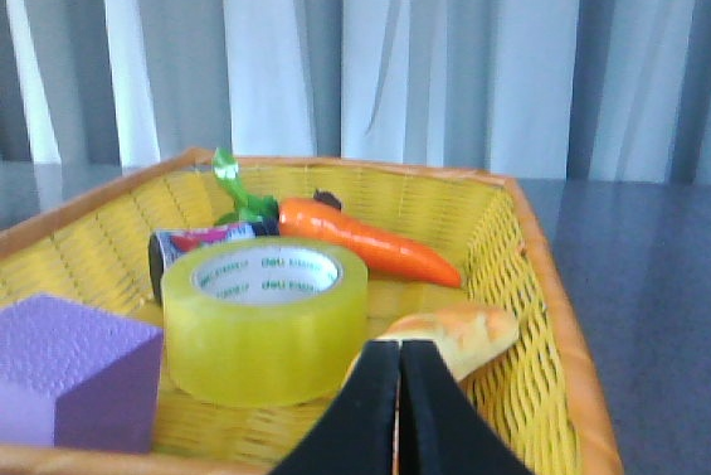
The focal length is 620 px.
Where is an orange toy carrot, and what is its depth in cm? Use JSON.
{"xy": [306, 217], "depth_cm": 44.1}
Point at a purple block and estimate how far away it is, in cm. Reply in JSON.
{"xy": [79, 367], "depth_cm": 22.7}
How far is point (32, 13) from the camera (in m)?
0.689
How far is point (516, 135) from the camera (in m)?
0.742
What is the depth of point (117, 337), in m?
0.248
